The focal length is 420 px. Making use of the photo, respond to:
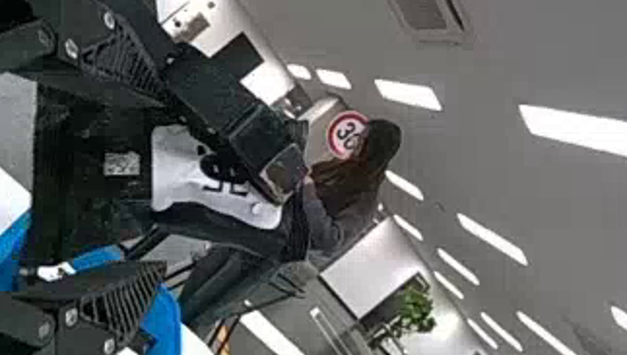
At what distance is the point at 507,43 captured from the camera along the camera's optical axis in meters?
2.731

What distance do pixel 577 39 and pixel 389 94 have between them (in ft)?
8.780

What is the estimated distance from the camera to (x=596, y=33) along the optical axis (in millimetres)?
2144

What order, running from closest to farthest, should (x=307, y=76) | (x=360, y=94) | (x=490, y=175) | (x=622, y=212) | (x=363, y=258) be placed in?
(x=622, y=212) < (x=490, y=175) < (x=360, y=94) < (x=307, y=76) < (x=363, y=258)

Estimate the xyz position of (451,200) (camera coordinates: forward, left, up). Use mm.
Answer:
(5447, -1766, -301)

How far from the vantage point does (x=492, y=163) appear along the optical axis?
3964 millimetres

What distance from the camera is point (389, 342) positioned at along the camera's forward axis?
8.101 metres

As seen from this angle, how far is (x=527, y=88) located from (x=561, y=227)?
150.0 cm

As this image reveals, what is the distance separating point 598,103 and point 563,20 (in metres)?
0.544

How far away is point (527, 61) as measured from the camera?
106.04 inches

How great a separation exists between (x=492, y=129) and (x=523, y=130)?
36.2cm

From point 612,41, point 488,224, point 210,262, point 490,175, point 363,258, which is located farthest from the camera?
point 363,258

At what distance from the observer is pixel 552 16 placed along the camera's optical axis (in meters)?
2.311

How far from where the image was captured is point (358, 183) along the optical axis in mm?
1775

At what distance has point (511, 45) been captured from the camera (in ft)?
8.879

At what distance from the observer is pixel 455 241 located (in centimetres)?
638.7

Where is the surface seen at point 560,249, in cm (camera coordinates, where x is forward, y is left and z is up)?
(396.1, -230.3, -67.4)

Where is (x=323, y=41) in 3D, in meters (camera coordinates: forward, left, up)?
(5.484, -0.122, 1.764)

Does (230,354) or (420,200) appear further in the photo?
(420,200)

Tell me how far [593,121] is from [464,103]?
1.252 m

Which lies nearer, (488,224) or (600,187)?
(600,187)

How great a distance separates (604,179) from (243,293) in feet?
8.471
